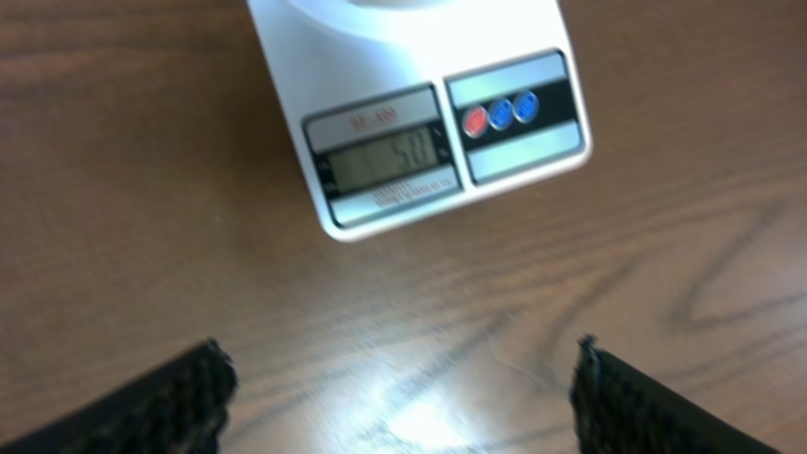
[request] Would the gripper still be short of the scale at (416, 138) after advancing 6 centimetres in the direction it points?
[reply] yep
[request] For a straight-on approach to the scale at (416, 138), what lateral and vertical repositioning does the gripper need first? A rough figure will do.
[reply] right 1 centimetre, up 2 centimetres
